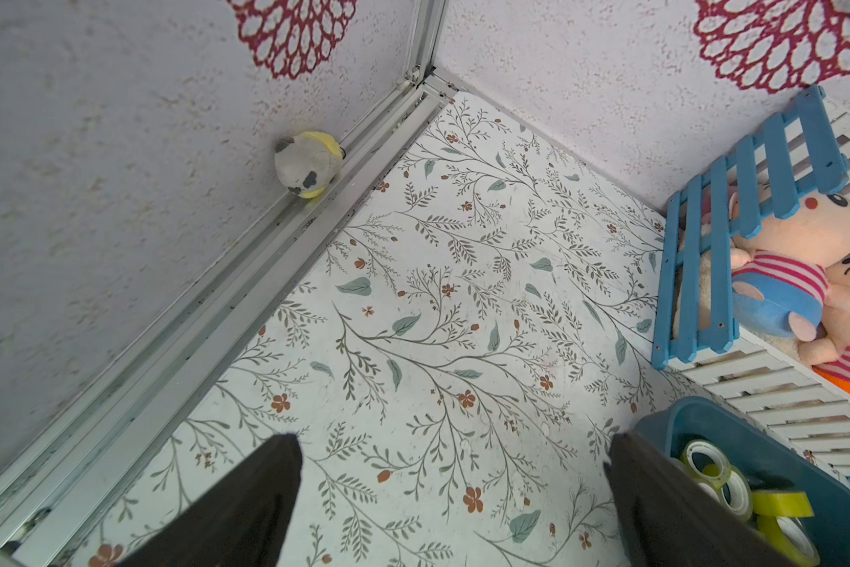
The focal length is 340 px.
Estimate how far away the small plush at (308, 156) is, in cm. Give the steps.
Real size ≈ 7.0 cm
Edge pixels: (287, 187), (324, 133)
Size in pixels = √((324 - 287)² + (187 - 133)²) = 65 px
Distance = focal length · real size / size in pixels = 340 · 7.0 / 65 = 36.6 cm
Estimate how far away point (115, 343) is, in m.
0.290
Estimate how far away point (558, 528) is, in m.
0.302
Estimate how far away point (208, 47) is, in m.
0.243
